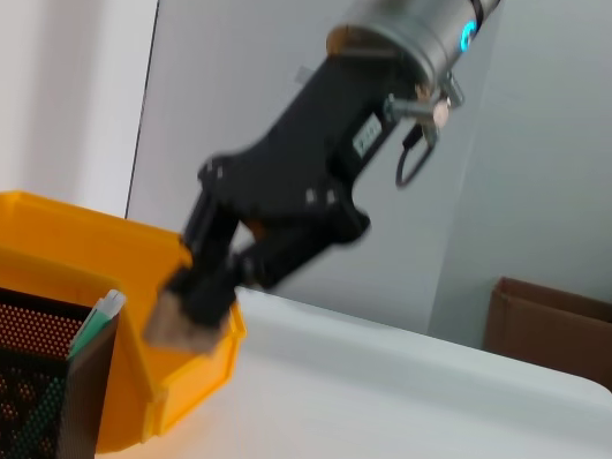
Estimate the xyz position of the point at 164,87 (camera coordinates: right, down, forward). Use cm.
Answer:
(-17.1, -17.2, 84.6)

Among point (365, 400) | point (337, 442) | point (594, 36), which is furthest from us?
point (594, 36)

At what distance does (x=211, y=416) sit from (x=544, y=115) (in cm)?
239.7

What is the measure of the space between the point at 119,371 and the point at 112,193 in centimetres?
47.2

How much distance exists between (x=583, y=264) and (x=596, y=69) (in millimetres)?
740

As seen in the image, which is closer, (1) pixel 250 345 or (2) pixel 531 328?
(1) pixel 250 345

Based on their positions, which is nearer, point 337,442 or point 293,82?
point 337,442

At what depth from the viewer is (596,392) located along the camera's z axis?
740mm

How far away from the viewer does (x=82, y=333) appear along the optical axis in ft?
1.159

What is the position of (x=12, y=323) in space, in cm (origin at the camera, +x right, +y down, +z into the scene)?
(-16.0, 5.1, 38.3)

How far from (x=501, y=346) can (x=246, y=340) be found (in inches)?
91.02

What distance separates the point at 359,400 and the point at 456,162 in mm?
346

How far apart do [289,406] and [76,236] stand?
212mm

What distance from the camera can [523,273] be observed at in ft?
9.185

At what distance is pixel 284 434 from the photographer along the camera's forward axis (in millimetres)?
513

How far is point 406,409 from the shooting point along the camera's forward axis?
598 millimetres

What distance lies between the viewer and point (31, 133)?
660 millimetres

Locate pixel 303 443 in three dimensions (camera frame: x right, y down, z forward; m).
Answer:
(-0.002, 0.153, 0.506)

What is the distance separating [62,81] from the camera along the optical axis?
68.6 cm

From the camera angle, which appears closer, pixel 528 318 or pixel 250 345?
pixel 250 345

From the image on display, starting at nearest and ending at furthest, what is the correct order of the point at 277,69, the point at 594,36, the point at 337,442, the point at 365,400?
the point at 337,442 → the point at 365,400 → the point at 277,69 → the point at 594,36

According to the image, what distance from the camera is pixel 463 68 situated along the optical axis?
80.6 centimetres

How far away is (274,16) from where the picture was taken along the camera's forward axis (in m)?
0.814
